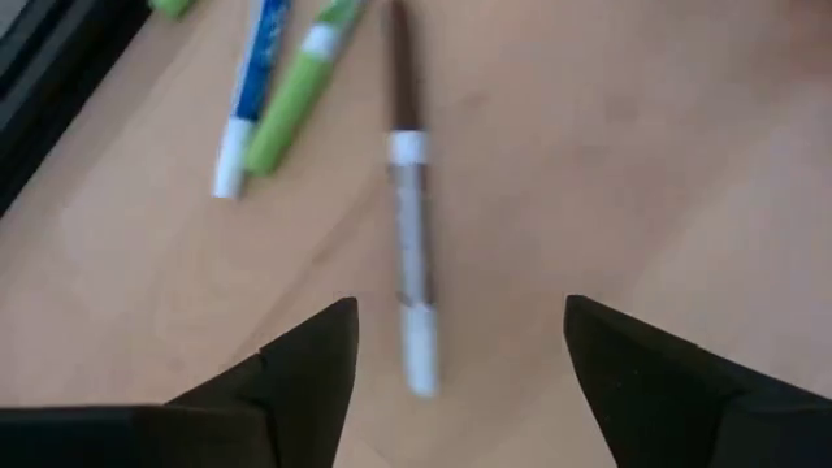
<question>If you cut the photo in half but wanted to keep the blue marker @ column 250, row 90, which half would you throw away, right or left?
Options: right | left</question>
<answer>right</answer>
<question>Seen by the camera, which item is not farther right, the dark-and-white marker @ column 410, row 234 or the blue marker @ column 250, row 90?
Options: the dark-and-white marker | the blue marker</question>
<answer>the blue marker</answer>
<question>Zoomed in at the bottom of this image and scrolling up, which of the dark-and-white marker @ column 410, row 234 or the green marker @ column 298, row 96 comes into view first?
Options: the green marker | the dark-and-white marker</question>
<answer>the dark-and-white marker</answer>
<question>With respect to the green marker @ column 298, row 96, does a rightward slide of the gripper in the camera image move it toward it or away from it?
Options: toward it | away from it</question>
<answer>away from it</answer>
